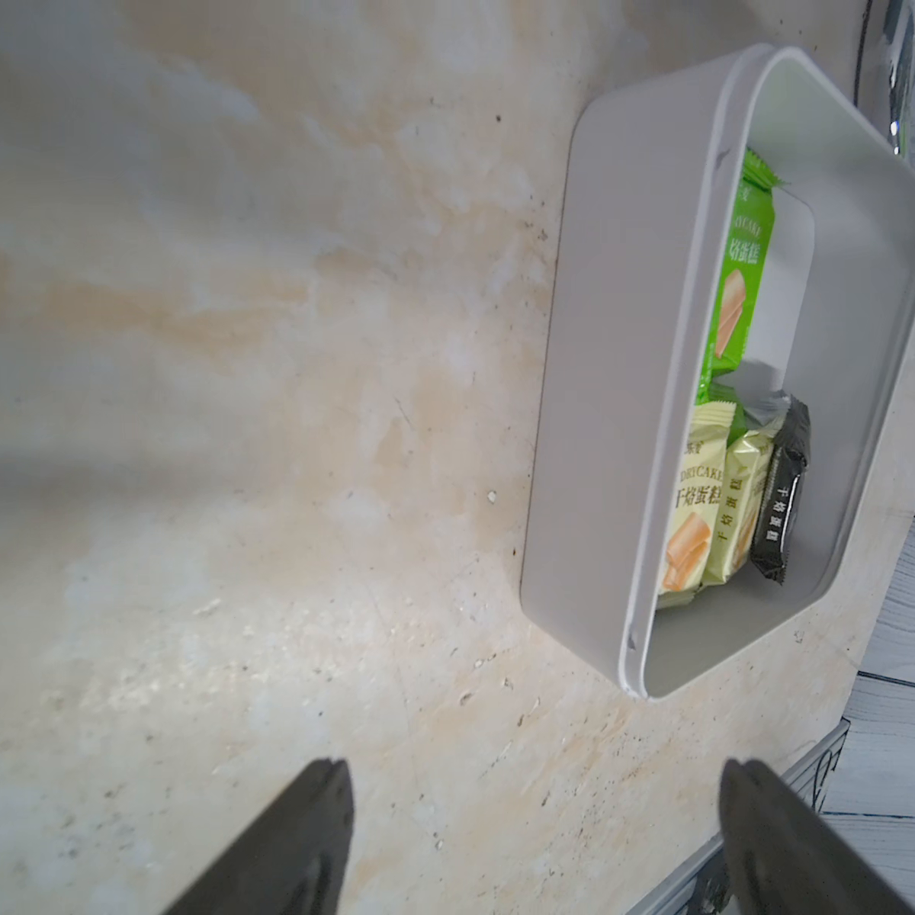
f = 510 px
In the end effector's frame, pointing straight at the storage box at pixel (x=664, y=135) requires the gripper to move up.
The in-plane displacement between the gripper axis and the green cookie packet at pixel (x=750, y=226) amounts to 8.9 cm to the right and 7.9 cm up.
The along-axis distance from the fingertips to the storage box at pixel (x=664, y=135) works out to 9.5 cm.
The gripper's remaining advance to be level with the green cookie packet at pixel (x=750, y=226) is 15.1 cm.
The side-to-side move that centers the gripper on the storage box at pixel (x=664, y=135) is 3.9 cm to the right.
